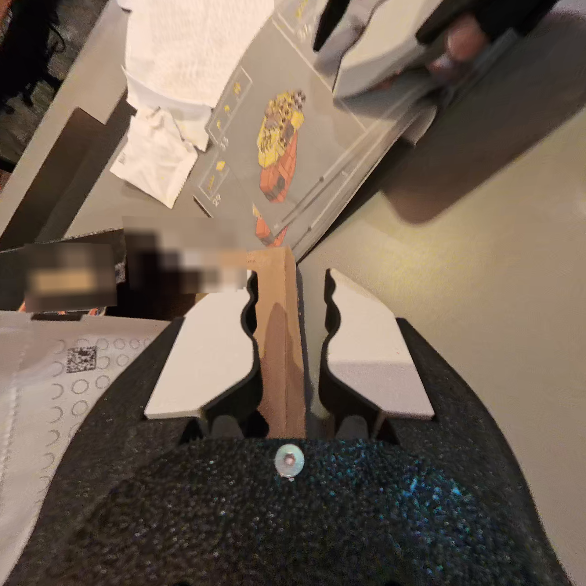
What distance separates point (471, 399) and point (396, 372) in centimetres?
1.9

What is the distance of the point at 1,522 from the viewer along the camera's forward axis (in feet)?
0.28

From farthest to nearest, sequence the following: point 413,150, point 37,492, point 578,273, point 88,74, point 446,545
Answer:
point 88,74 → point 413,150 → point 578,273 → point 37,492 → point 446,545

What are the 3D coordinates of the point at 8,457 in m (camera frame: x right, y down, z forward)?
(-0.101, 0.059, 0.087)

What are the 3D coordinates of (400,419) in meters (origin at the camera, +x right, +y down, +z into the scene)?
(0.027, 0.031, 0.061)

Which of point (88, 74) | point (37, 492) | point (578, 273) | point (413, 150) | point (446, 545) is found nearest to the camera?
point (446, 545)

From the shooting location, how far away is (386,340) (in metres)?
0.08

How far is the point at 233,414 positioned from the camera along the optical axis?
0.228 feet

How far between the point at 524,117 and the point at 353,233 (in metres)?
0.12

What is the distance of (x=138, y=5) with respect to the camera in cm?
24.3

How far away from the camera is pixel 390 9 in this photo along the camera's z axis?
11.3 centimetres

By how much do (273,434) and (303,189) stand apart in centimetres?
17.5

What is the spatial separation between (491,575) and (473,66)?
239 millimetres

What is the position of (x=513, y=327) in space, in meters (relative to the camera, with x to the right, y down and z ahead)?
(0.125, 0.020, 0.139)

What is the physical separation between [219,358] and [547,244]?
18.5cm

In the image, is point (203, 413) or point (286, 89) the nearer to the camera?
point (203, 413)

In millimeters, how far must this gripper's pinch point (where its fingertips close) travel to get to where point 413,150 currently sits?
127

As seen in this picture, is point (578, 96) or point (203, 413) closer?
point (203, 413)

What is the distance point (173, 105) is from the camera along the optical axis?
224 millimetres

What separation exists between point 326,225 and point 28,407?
176 mm

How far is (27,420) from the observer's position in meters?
0.09

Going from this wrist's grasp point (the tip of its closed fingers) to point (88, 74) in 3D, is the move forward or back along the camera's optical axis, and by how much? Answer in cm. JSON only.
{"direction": "forward", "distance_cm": 19.2}

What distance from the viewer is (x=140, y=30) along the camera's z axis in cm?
24.7

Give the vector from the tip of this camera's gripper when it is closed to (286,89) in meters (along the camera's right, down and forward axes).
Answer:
(-0.004, -0.133, 0.031)

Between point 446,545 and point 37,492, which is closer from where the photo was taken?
point 446,545

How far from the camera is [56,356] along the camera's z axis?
0.327 feet

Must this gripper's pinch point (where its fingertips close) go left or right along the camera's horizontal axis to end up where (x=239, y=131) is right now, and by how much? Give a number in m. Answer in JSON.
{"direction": "left", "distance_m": 0.043}
